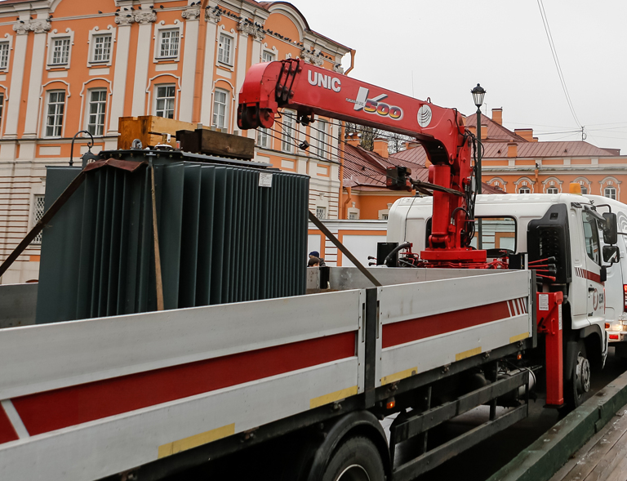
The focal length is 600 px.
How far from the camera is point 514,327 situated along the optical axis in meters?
4.99

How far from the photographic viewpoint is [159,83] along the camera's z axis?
22.6m

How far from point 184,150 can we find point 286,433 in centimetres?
192

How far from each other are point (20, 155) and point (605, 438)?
79.0 ft

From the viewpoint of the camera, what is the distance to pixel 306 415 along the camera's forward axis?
269cm

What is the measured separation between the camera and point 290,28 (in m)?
25.2

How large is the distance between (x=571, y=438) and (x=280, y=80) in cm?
404

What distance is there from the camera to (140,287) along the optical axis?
2.95m

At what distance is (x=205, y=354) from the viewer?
7.18 feet

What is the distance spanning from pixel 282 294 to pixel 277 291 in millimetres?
53

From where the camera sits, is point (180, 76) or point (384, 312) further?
point (180, 76)

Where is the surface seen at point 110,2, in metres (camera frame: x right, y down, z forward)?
(-8.00, -9.37, 23.38)

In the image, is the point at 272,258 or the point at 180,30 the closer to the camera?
the point at 272,258

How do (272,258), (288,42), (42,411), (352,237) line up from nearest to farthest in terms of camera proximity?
(42,411)
(272,258)
(352,237)
(288,42)

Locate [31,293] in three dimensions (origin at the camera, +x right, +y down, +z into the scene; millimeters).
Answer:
(-1869, 352, 3926)

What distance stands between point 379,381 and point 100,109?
907 inches

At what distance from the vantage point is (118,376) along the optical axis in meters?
1.92

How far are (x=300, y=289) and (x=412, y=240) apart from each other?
5.03m

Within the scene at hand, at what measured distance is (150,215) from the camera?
297 centimetres

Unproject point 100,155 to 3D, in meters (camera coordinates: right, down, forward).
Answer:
(-1.17, -0.47, 3.27)

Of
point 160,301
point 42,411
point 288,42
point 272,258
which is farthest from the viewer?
point 288,42

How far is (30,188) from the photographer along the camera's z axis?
23.6m
